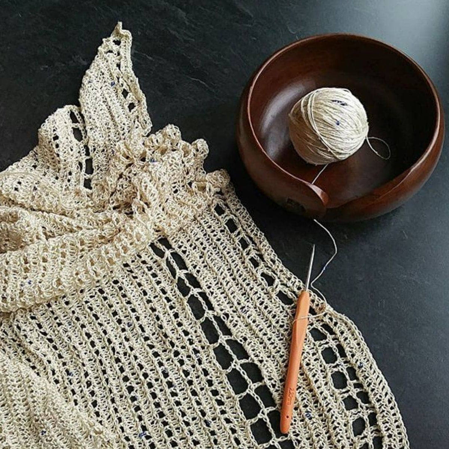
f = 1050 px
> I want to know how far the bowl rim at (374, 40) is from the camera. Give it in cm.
I'd estimate 79.5 cm.
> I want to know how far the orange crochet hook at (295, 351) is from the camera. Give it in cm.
I'd estimate 74.6 cm.
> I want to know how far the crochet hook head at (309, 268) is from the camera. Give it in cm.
I'd estimate 78.0 cm.
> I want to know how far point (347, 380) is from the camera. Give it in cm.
I'd estimate 74.7 cm.
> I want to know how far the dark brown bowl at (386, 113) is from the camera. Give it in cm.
I'd estimate 81.3 cm.
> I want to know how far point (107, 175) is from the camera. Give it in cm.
I'd estimate 80.9 cm.
